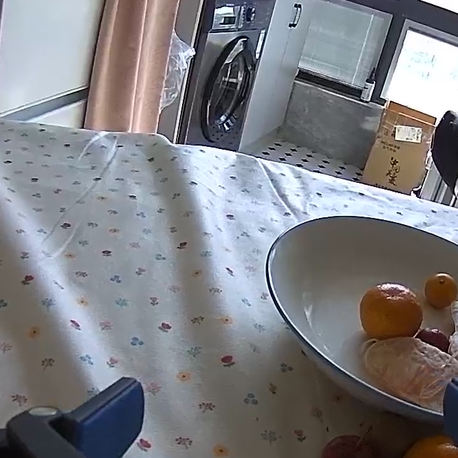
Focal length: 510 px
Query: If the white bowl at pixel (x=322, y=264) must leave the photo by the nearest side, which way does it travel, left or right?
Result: right
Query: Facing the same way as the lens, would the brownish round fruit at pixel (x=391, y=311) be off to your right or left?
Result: right
